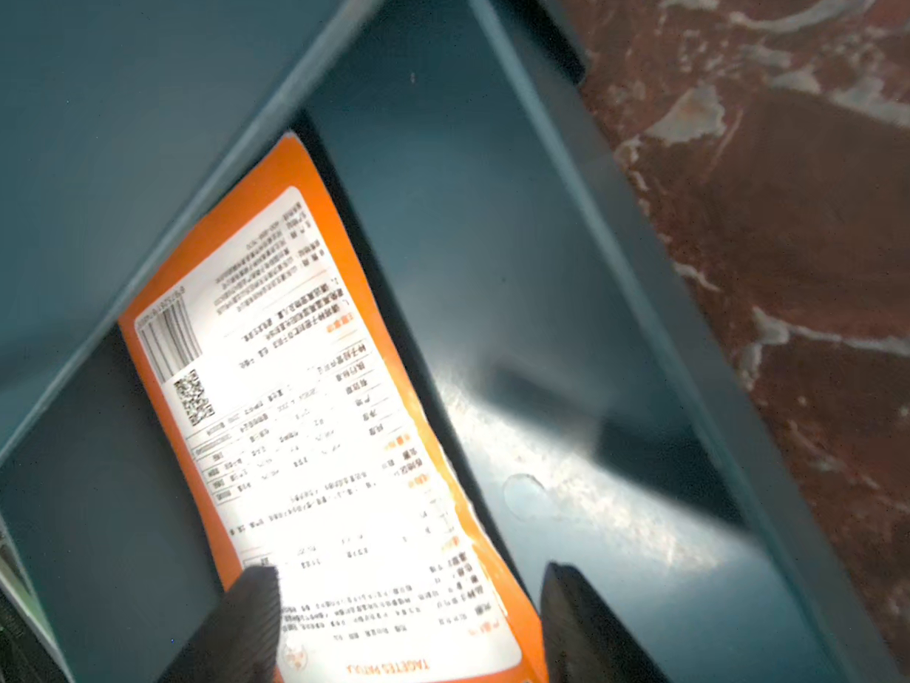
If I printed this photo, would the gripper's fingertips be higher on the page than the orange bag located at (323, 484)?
no
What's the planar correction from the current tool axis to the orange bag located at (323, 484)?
left: 0.026 metres, down: 0.023 metres
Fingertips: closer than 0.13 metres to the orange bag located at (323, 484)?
yes
